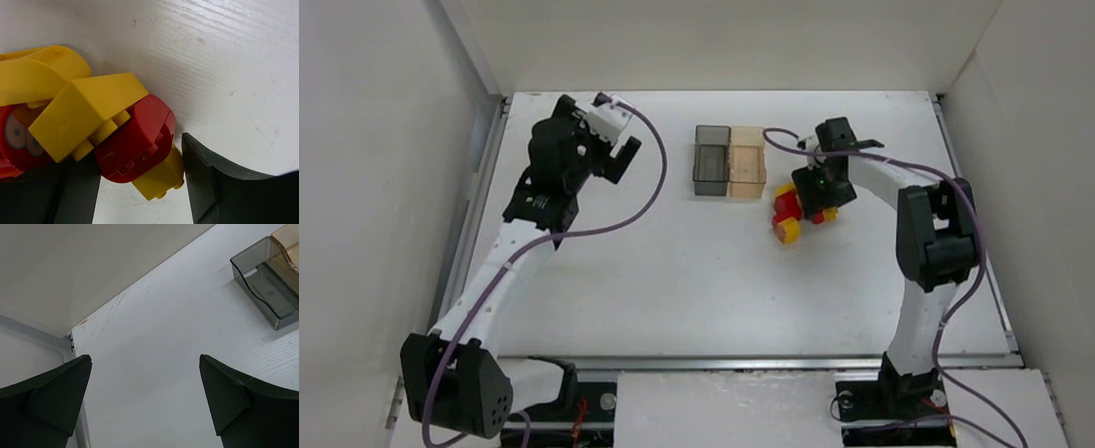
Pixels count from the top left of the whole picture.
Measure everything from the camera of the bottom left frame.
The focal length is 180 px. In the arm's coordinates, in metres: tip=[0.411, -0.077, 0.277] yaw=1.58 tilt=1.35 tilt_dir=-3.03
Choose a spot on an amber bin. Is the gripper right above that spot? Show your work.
Amber bin: at (287, 237)
Going straight down, the gripper lands at: (208, 396)
Error right in the picture ≈ 0.204 m
Error up in the picture ≈ 0.282 m
Picture right, in the arm's axes = (cos(yaw), sin(yaw)) = (cos(1.58), sin(1.58)) = (-0.009, 1.000)
Picture up, in the arm's axes = (-sin(yaw), cos(yaw)) = (-1.000, -0.009)
Move = error right * picture right + error up * picture up = 0.204 * (-0.009, 1.000) + 0.282 * (-1.000, -0.009) = (-0.284, 0.201) m
Target = tip + move = (0.411, -0.077) + (-0.284, 0.201) = (0.127, 0.124) m
Length of the move = sqrt((-0.284)^2 + 0.201^2) = 0.348 m
Lined up (within 0.02 m)? 0.348 >= 0.02, so no
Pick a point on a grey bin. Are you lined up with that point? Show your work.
Grey bin: at (266, 284)
Going straight down, the gripper lands at: (208, 396)
Error right in the picture ≈ 0.153 m
Error up in the picture ≈ 0.212 m
Picture right, in the arm's axes = (cos(yaw), sin(yaw)) = (cos(1.58), sin(1.58)) = (-0.009, 1.000)
Picture up, in the arm's axes = (-sin(yaw), cos(yaw)) = (-1.000, -0.009)
Move = error right * picture right + error up * picture up = 0.153 * (-0.009, 1.000) + 0.212 * (-1.000, -0.009) = (-0.213, 0.151) m
Target = tip + move = (0.411, -0.077) + (-0.213, 0.151) = (0.198, 0.074) m
Length of the move = sqrt((-0.213)^2 + 0.151^2) = 0.261 m
Lined up (within 0.02 m)? 0.261 >= 0.02, so no
